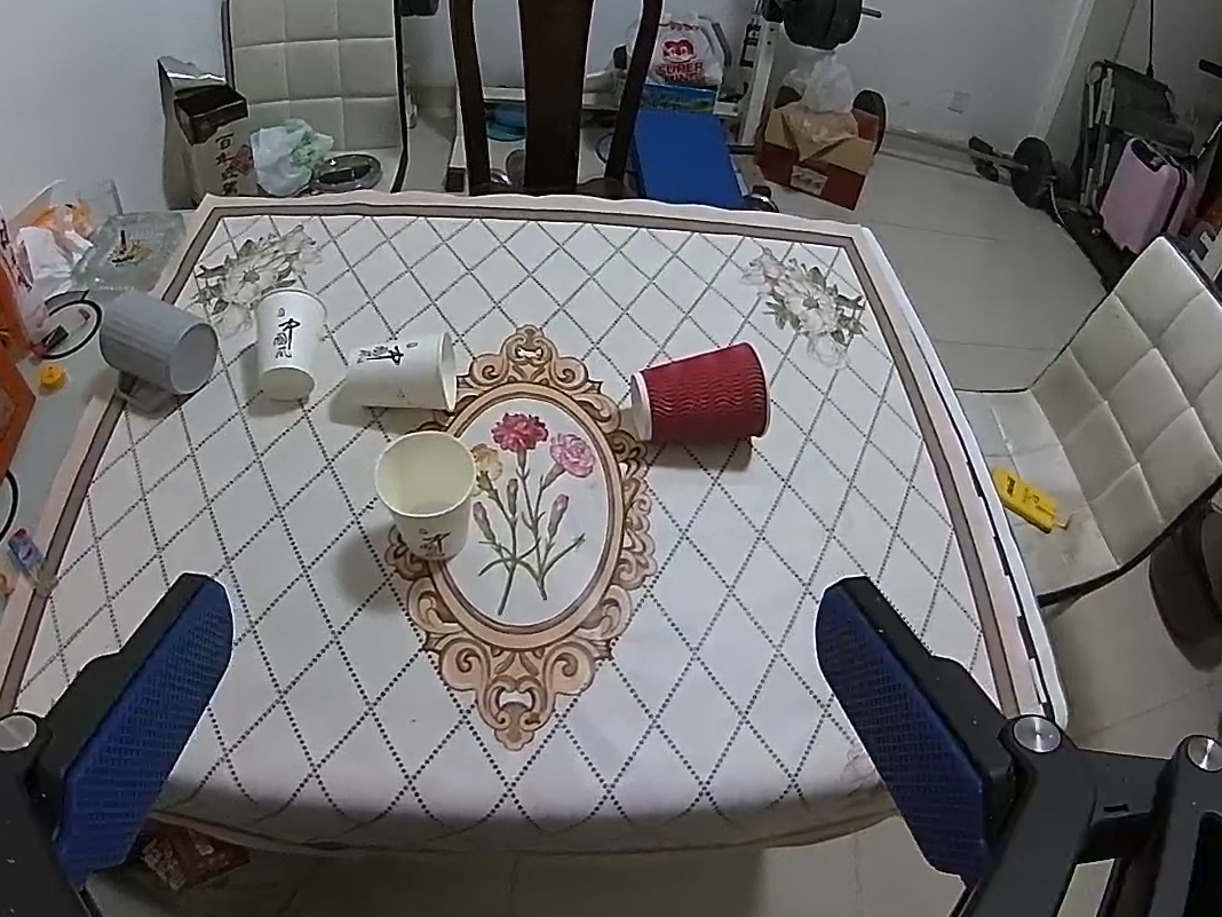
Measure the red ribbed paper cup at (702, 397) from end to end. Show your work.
Real size ≈ 12.3 cm
Endpoints: (628, 410), (767, 387)
Size in the image = √((767 − 628)² + (410 − 387)²) = 141 px
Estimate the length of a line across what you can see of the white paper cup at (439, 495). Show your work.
Real size ≈ 7.1 cm
Endpoints: (378, 495), (474, 495)
Size in the image = 474 − 378 = 96 px
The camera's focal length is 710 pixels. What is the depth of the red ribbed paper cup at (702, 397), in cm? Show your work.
Distance = focal length × real size / size in the image = 710 × 12.3 / 141 = 61.9 cm
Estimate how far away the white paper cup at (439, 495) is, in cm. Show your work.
Distance = focal length × real size / size in the image = 710 × 7.1 / 96 = 52.5 cm
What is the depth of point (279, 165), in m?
1.355
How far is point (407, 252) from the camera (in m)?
0.809
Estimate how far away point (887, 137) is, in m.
2.561
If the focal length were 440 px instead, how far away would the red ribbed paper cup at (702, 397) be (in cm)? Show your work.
Distance = focal length × real size / size in the image = 440 × 12.3 / 141 = 38.4 cm
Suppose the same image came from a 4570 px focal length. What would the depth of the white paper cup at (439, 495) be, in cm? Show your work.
Distance = focal length × real size / size in the image = 4570 × 7.1 / 96 = 338.0 cm
